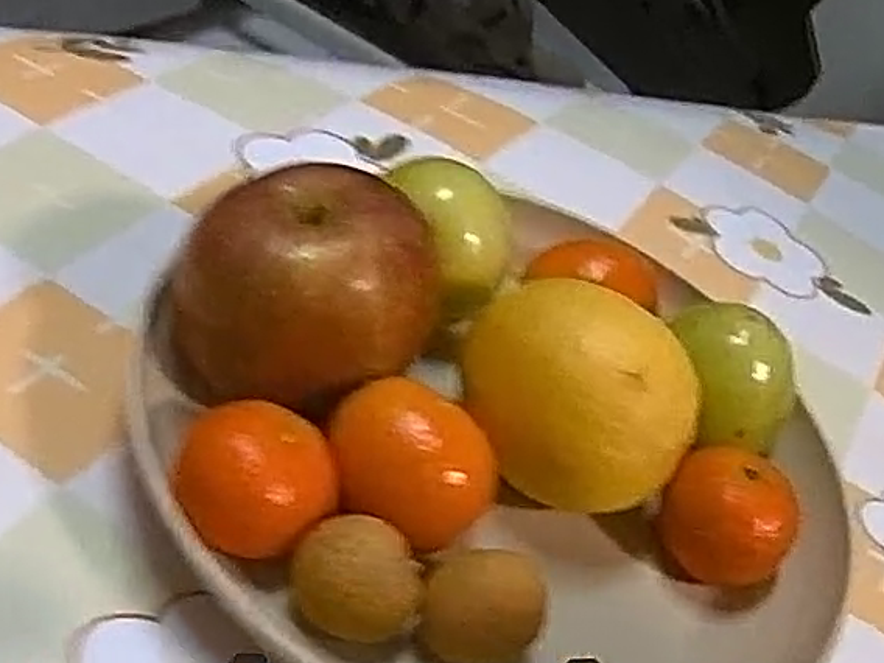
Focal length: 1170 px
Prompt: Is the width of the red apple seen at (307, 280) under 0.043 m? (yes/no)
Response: no

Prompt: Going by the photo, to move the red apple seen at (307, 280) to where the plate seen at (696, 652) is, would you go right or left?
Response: right

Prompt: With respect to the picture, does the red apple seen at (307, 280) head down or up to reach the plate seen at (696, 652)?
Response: down

